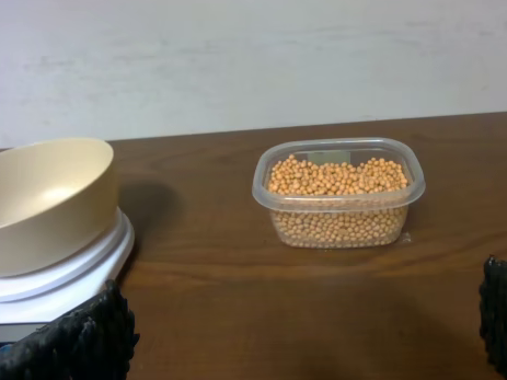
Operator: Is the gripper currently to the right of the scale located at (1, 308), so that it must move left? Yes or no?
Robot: Yes.
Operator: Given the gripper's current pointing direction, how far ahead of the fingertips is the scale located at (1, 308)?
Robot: Around 15.0 cm.
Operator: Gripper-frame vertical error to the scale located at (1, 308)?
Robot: 14.8 cm down.
